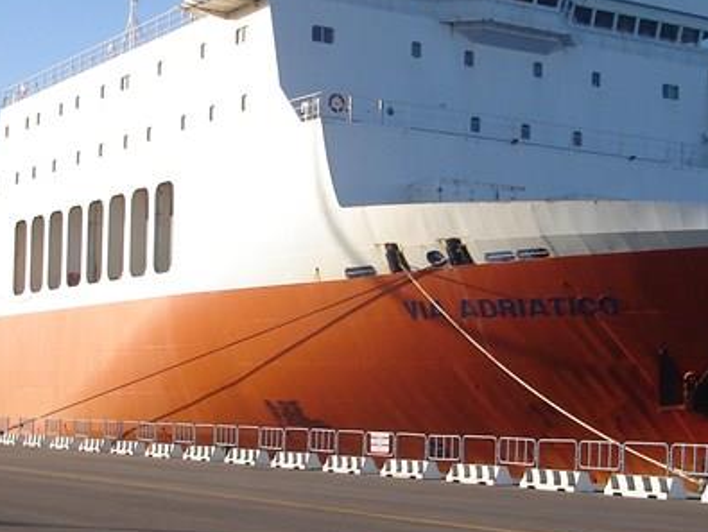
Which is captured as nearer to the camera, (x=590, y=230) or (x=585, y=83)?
(x=590, y=230)

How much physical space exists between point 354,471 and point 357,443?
69 cm

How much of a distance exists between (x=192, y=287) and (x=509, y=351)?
26.9ft

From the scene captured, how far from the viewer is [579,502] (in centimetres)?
1826

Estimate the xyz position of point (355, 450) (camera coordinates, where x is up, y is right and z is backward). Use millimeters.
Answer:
(-3347, 31, -23945)

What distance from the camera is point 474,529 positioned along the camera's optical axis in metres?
13.6

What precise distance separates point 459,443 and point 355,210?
169 inches

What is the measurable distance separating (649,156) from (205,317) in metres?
9.72

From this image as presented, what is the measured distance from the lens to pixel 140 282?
28387 millimetres

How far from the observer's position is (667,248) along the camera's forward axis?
1864cm

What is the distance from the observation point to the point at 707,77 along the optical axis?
29393 millimetres

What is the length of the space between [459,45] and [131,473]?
10967mm

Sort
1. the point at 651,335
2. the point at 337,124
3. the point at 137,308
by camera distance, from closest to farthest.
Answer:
the point at 651,335 < the point at 337,124 < the point at 137,308

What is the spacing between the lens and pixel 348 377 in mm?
22861

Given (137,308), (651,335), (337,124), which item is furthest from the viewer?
(137,308)

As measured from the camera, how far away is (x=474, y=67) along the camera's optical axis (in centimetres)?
2688

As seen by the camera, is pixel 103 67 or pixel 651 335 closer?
pixel 651 335

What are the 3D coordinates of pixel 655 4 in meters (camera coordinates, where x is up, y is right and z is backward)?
(5.64, 6.49, -28.83)

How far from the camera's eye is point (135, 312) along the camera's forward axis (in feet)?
92.3

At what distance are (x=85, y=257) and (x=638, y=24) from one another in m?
13.9

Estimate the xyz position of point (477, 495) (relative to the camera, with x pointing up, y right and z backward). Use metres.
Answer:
(-3.32, 1.79, -19.12)

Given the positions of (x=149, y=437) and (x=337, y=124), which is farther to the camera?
(x=149, y=437)

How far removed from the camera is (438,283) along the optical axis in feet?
67.9
